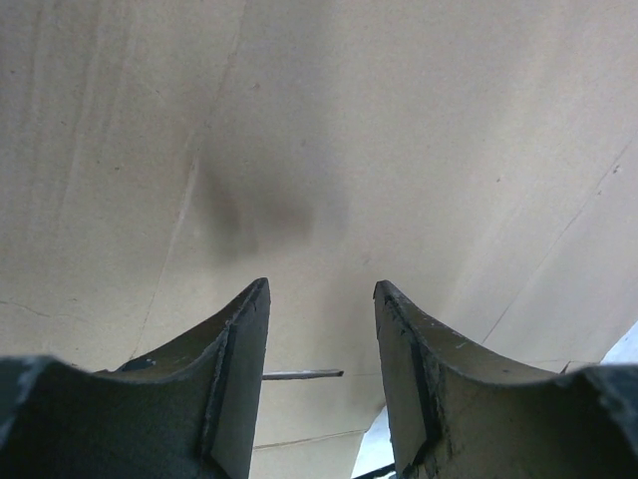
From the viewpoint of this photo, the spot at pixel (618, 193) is 26.2 cm away.
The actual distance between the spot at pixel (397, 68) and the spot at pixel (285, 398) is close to 18.4 cm.
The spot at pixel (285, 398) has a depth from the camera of 22.7 cm.
